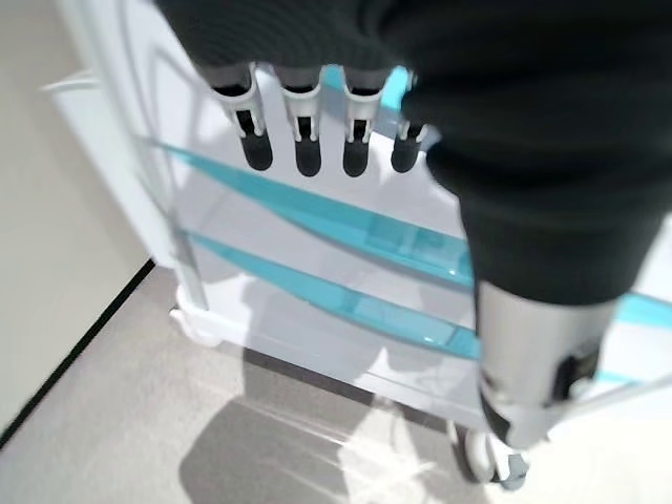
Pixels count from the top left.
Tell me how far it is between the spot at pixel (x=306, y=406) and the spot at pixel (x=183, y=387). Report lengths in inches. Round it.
about 9 in
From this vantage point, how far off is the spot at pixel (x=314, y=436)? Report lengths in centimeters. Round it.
about 59 cm
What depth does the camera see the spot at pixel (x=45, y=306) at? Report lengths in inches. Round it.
about 20 in
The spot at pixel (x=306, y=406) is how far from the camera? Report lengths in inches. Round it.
about 24 in
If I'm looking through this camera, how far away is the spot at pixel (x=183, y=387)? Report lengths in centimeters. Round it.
about 59 cm
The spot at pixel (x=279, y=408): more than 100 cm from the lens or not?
no
